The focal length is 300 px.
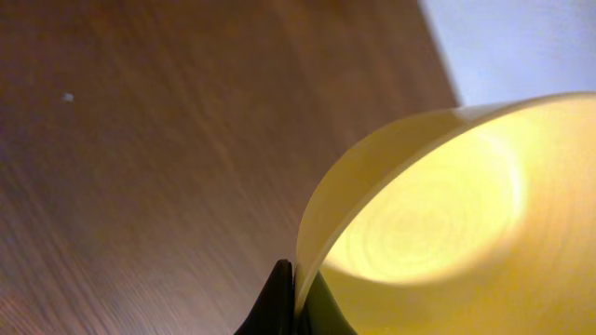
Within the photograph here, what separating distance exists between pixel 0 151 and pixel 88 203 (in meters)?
0.063

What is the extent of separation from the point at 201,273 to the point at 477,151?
0.225 m

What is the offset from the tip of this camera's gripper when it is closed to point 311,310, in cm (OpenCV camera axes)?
(0.4, -0.4, -3.2)

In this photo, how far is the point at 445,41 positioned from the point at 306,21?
155 millimetres

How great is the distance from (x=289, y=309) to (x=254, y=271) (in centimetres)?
21.3

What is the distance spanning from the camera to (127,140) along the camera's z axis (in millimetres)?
228

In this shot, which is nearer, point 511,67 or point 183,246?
point 183,246

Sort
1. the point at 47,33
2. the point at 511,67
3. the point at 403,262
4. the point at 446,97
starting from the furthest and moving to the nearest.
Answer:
the point at 511,67, the point at 446,97, the point at 47,33, the point at 403,262

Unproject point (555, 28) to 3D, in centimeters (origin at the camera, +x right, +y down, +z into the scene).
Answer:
(31.6, -17.3, 36.9)

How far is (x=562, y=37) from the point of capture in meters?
0.374

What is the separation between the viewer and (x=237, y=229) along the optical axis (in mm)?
261

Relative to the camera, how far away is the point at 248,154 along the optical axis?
259mm

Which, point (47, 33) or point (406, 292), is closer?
point (406, 292)

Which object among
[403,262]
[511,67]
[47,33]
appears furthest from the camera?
[511,67]

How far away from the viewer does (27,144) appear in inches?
8.19

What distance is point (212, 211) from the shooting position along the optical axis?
25.3 centimetres

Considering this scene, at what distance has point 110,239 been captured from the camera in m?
0.230

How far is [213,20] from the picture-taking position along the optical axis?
24.2 centimetres

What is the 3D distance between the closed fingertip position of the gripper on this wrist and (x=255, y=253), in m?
0.182

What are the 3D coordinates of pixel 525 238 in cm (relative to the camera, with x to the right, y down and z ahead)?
(9.9, 3.1, 13.1)

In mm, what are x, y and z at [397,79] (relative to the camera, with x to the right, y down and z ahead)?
(98, -89, 302)

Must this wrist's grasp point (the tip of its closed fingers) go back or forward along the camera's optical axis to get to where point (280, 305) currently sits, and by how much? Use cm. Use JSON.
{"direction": "back", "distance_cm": 3.0}

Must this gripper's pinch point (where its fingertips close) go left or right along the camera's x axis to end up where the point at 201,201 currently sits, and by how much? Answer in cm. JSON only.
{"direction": "left", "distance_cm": 8.0}

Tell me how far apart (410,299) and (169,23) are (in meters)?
0.247

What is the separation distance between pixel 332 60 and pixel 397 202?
19.3 centimetres

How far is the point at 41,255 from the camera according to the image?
8.50 inches

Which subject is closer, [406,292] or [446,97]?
[406,292]
